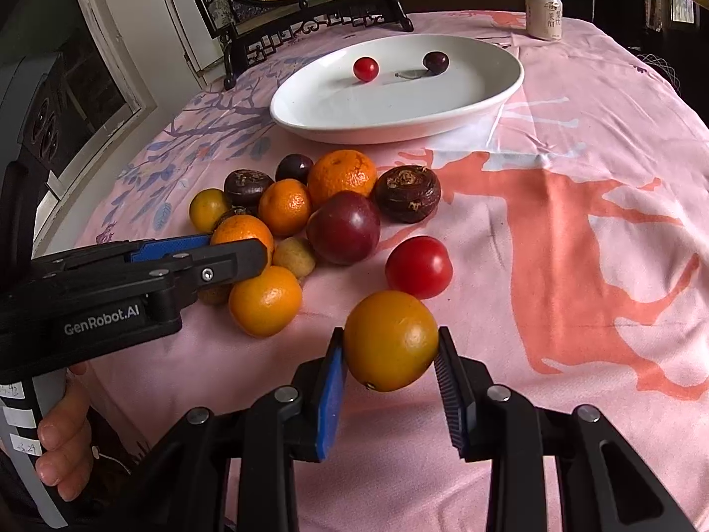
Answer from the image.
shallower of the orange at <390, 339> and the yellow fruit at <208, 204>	The orange.
